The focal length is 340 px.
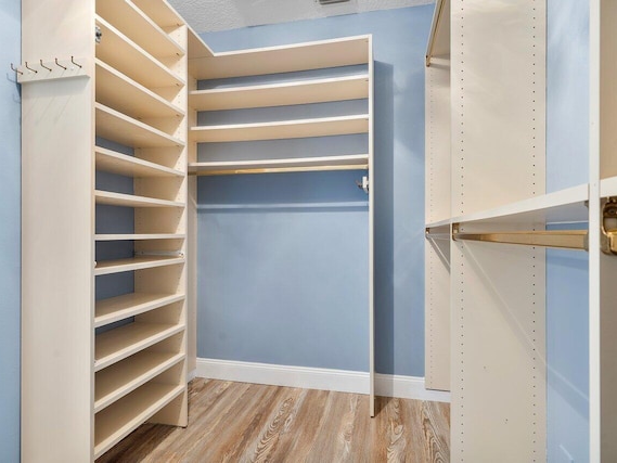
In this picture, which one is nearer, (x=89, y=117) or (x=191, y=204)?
(x=89, y=117)

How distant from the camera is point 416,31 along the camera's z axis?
2.18 meters

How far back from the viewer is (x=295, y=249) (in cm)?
236

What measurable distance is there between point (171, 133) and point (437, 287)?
1.81 metres

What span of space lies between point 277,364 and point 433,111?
198cm

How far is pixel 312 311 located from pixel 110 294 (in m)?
1.23

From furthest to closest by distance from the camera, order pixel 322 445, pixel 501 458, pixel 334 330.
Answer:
1. pixel 334 330
2. pixel 322 445
3. pixel 501 458

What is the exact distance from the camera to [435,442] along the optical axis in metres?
1.71

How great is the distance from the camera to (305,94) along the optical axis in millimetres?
2166

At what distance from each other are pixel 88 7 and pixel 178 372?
5.68 feet

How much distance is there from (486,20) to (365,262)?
145 cm

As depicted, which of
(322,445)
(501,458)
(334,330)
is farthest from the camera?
(334,330)

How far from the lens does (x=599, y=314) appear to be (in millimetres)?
402

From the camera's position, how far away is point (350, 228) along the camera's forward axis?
7.46 ft

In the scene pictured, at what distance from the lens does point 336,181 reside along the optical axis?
2279 millimetres

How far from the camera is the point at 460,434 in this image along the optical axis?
46.5 inches

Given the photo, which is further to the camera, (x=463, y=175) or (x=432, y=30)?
(x=432, y=30)

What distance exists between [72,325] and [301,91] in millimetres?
1717

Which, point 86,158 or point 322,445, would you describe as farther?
point 322,445

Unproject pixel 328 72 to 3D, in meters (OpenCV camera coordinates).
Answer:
(0.13, -1.08, 2.29)

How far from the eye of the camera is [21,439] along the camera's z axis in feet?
4.50

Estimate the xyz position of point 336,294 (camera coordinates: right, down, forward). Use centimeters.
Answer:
(19, 43, 230)

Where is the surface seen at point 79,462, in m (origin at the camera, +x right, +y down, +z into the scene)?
(-0.86, 0.87, 1.28)
